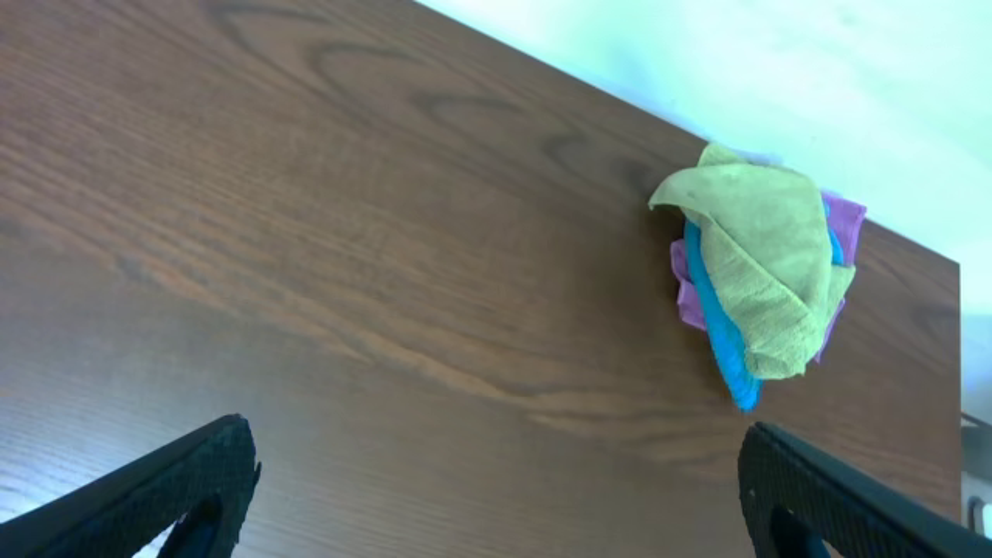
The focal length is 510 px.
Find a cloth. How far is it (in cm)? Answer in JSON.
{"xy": [752, 203], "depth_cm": 48.5}
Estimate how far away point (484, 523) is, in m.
0.41
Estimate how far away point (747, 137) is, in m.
0.57
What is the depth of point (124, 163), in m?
0.40
